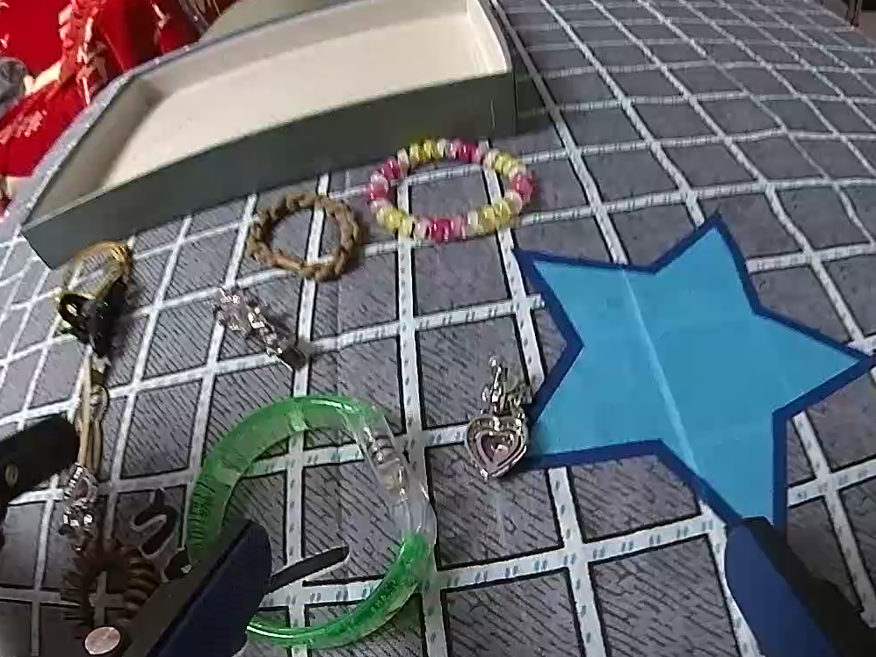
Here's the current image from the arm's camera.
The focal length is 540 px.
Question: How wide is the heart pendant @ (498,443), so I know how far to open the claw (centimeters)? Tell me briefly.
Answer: The width of the heart pendant @ (498,443) is 1.7 centimeters.

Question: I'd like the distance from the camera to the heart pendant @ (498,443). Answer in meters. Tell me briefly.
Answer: Seen from the camera, the heart pendant @ (498,443) lies at a depth of 0.153 meters.

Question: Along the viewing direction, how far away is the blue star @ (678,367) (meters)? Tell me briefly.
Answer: The blue star @ (678,367) lies at roughly 0.165 meters from the camera.

